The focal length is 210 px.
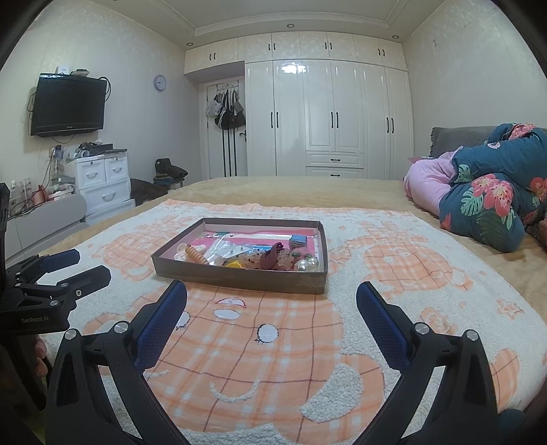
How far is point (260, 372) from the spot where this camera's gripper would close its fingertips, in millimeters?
109

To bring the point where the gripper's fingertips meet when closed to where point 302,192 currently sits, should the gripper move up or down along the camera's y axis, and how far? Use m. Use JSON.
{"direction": "up", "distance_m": 0.207}

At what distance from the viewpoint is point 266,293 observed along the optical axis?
30.4 centimetres

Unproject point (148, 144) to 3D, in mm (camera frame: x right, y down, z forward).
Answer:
(-1473, -966, 2079)

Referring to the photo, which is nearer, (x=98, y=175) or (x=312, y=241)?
(x=312, y=241)

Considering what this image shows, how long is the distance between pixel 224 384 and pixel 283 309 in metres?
0.134

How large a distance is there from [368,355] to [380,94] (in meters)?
3.087

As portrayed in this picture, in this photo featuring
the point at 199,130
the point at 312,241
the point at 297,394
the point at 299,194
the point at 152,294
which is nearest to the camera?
the point at 297,394

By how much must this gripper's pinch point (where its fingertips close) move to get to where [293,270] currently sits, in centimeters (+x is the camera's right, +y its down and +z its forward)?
(3.3, 3.3, 18.8)

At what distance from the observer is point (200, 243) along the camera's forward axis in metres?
0.473

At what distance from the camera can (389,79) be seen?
2.052 metres

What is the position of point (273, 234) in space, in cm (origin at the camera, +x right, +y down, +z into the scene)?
(0.5, 2.3, 50.6)

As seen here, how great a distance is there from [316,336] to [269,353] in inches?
2.27

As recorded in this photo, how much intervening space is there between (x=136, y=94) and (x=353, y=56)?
281.5 cm

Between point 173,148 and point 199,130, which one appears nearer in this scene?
point 173,148

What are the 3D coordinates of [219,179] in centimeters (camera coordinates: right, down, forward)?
(-43.5, -37.9, 169.9)

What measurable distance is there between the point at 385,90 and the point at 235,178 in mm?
2401

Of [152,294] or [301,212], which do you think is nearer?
[152,294]

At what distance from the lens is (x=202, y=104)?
307.8 centimetres

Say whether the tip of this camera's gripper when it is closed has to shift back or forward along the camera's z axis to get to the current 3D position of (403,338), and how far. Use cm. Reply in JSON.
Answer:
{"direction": "back", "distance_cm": 7.2}

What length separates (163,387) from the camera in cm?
13.4

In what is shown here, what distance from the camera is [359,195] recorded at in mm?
1001

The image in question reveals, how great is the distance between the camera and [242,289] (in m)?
0.314

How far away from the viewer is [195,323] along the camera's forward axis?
23.0 cm

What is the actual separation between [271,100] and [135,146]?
180.9cm

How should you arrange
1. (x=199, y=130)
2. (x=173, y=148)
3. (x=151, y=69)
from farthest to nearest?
(x=199, y=130)
(x=173, y=148)
(x=151, y=69)

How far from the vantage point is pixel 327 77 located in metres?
2.227
